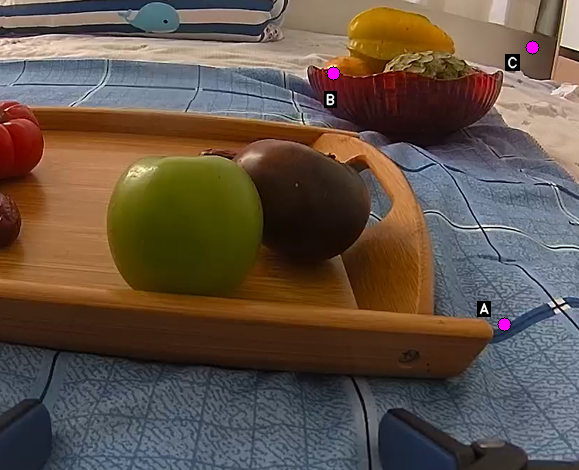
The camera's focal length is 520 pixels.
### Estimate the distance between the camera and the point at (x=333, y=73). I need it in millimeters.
514

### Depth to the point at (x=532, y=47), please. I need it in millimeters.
1617

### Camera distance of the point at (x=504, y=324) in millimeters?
223

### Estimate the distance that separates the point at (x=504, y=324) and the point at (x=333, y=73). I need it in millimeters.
357

